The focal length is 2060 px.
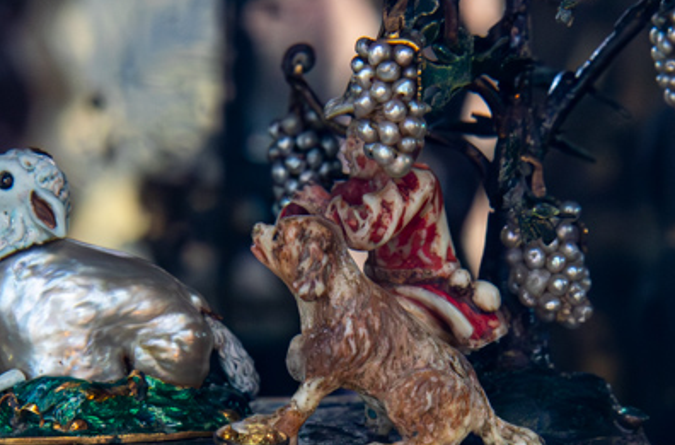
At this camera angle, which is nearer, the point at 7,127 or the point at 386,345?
the point at 386,345

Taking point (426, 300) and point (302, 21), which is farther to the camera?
point (302, 21)

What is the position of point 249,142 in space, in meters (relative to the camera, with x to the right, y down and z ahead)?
(-0.13, -0.12, 3.14)

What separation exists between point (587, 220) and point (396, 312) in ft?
3.15

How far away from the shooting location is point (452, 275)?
2295mm

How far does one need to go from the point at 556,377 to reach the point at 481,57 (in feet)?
1.30

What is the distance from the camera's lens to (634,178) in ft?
10.3

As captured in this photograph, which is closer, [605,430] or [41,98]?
[605,430]

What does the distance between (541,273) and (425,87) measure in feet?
0.79

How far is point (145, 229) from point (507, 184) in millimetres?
963

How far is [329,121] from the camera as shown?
231 centimetres

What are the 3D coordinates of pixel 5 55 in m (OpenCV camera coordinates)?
(-0.50, -0.25, 3.12)

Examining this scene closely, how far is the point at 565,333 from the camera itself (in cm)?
319

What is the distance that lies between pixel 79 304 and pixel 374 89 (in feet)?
1.39

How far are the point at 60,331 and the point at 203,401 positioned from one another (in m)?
0.18

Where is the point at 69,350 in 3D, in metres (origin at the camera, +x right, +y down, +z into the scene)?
(-0.30, 0.14, 2.27)

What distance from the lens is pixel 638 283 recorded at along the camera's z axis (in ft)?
10.4

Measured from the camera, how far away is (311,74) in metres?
3.11

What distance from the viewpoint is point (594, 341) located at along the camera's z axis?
3191mm

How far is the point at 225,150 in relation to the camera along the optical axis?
314 centimetres

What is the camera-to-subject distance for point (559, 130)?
2.47 meters
